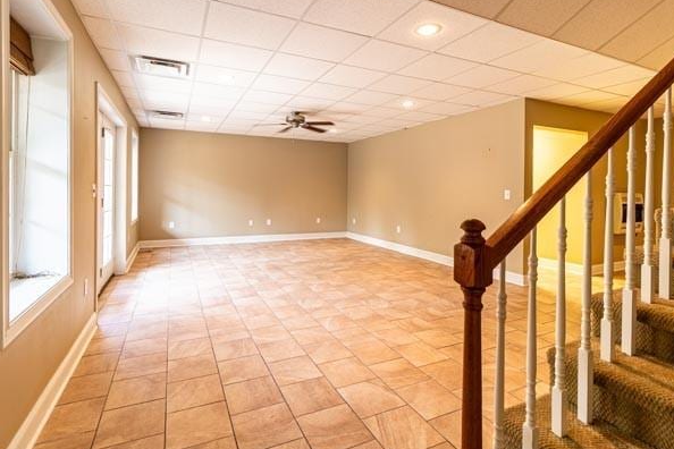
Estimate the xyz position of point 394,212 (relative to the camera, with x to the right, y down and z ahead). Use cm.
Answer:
(117, -24, 739)

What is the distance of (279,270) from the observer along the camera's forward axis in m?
5.48

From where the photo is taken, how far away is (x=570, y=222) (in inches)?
222

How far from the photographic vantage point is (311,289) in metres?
4.43

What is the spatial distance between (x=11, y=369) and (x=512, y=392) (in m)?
2.60

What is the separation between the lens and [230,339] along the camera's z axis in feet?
9.57

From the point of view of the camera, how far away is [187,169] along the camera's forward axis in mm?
7514

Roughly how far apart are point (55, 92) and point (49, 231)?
0.90 meters

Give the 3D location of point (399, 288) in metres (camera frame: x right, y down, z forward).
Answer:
(0.79, 0.81, 4.54)

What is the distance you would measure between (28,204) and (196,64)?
206cm

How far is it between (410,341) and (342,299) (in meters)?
1.24

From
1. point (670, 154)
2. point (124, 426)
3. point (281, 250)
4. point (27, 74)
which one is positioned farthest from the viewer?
point (281, 250)

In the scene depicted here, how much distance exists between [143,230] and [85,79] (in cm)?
497

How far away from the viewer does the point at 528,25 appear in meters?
2.72

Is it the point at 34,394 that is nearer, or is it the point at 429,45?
the point at 34,394

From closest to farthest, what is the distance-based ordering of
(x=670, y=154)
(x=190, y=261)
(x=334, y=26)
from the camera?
(x=670, y=154)
(x=334, y=26)
(x=190, y=261)

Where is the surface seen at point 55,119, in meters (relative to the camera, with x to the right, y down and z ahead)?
(-1.81, -0.67, 2.25)

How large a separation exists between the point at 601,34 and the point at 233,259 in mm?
5600

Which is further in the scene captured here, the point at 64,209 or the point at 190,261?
the point at 190,261

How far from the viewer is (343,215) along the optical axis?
925 centimetres

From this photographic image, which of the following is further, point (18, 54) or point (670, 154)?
point (18, 54)

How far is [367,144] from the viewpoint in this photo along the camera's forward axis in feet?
27.2

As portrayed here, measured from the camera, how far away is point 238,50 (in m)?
3.20
